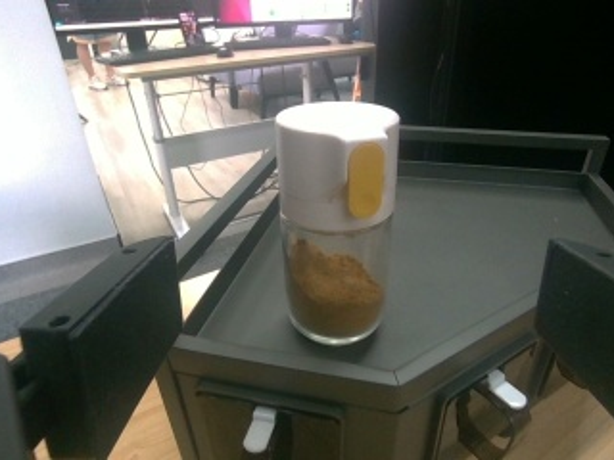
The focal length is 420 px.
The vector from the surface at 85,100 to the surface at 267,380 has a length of fifteen feet.
